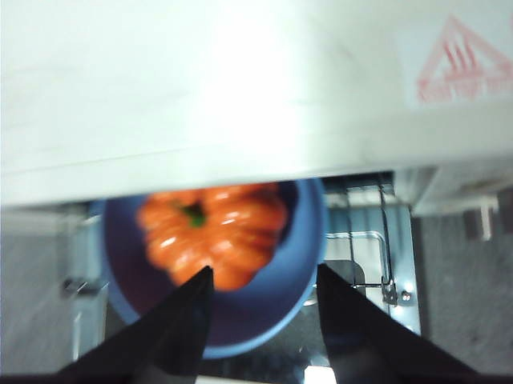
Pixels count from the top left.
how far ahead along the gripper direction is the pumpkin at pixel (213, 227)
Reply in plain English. The pumpkin at pixel (213, 227) lies ahead of the gripper tips, along the gripper axis, by 5.8cm.
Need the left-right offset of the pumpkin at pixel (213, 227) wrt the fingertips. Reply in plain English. The left/right gap between the gripper fingers and the pumpkin at pixel (213, 227) measures 2.6cm to the left.
